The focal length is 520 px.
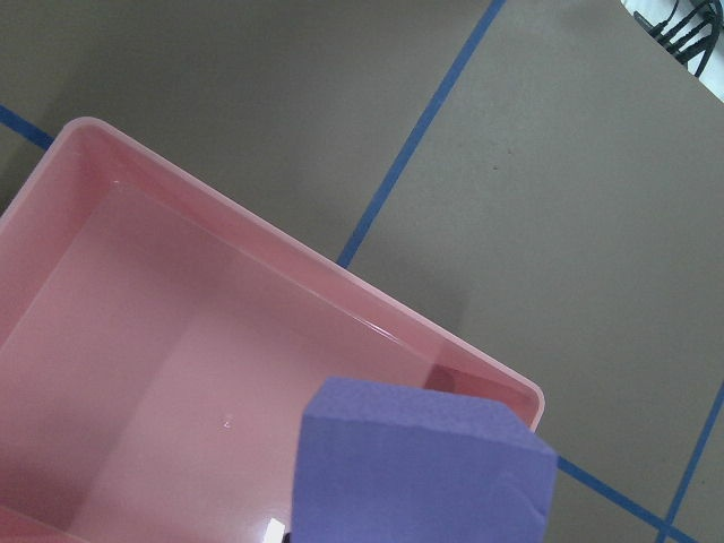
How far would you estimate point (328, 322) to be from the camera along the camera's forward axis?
0.400 metres

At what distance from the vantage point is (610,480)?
46.2cm

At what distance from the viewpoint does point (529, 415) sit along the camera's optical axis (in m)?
0.341

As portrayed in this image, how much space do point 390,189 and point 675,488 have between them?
38.1cm

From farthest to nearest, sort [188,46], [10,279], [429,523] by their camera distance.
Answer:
[188,46] → [10,279] → [429,523]

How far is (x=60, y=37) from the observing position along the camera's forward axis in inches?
14.20

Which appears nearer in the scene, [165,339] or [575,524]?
[165,339]

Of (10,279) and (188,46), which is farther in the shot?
(188,46)

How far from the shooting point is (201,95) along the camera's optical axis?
1.262 feet

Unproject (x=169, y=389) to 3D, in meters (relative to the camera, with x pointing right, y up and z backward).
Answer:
(-0.134, -0.081, -0.366)

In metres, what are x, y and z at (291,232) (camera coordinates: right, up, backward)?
(-0.054, 0.031, -0.397)

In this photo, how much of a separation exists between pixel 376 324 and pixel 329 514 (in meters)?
0.303

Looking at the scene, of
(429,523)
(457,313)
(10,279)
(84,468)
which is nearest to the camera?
(429,523)

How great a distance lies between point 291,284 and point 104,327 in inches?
5.13

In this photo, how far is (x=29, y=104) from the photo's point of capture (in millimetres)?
353

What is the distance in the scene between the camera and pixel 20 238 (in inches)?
11.06

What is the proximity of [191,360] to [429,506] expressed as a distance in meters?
0.306

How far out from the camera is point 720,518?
1.621 ft

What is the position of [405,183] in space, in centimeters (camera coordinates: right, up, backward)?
(3.5, 7.3, -42.4)

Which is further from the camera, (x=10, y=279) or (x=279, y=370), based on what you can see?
(x=279, y=370)

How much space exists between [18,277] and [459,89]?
351 mm

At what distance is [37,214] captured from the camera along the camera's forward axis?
0.284 metres

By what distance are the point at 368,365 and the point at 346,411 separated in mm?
311
